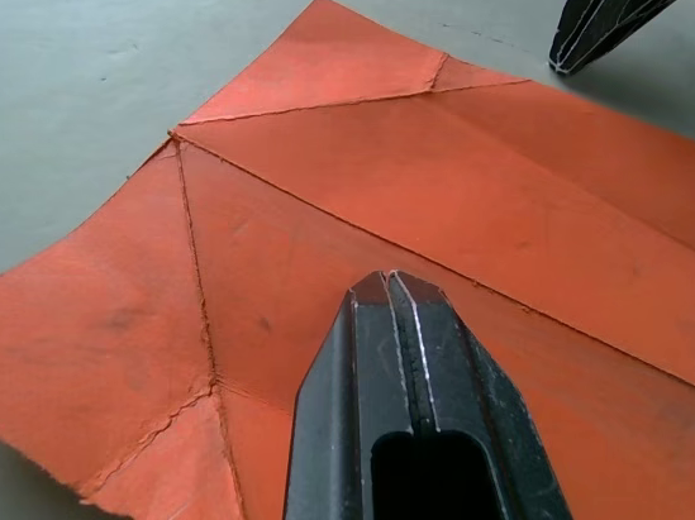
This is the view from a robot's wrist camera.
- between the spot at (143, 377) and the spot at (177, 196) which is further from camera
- the spot at (177, 196)
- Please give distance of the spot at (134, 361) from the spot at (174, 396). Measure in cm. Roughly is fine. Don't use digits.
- one centimetre
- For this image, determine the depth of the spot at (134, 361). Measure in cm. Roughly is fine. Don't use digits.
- nine centimetres
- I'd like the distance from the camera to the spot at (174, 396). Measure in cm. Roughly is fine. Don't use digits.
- eight centimetres
